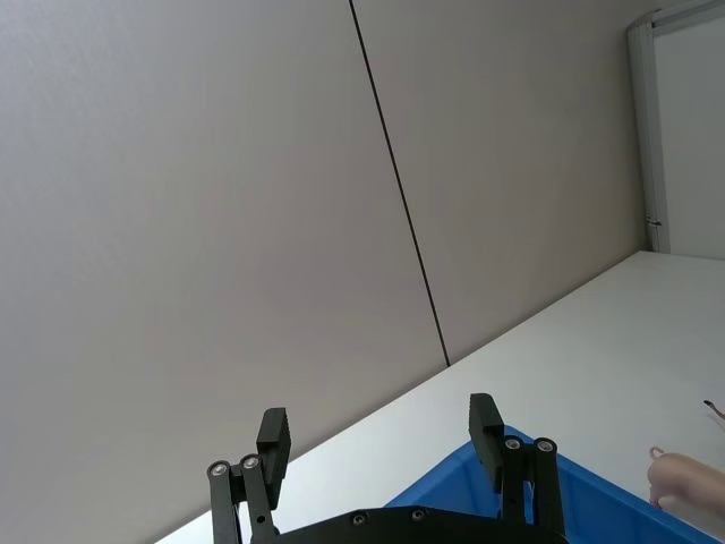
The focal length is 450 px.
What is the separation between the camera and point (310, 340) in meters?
0.51

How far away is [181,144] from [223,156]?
4.0 centimetres

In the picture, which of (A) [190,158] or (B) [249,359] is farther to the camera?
(B) [249,359]

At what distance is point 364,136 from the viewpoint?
504 mm

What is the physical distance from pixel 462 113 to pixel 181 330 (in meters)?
0.41

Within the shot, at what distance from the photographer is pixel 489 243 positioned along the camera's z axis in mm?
609

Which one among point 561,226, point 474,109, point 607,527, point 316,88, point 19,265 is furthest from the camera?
point 561,226

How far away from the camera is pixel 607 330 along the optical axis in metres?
0.57

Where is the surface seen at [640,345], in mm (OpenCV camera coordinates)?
(329, 95, 527)

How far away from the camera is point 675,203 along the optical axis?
676mm

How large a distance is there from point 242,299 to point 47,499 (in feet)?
0.83

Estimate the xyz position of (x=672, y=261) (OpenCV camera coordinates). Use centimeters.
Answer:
(48.2, -0.7, 69.2)

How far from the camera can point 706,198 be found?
2.091 ft

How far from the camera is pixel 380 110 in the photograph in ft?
1.67

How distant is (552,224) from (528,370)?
0.23 meters

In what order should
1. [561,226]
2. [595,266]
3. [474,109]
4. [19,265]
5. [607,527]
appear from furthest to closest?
1. [595,266]
2. [561,226]
3. [474,109]
4. [19,265]
5. [607,527]

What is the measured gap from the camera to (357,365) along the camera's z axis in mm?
546

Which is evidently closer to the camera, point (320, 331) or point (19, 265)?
point (19, 265)

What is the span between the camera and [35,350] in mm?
391

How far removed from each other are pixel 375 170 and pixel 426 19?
185 mm

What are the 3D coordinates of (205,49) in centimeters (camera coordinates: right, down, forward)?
(-15.0, -20.5, 42.0)

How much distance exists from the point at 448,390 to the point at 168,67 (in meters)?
0.46

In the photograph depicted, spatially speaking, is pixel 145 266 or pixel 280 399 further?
pixel 280 399
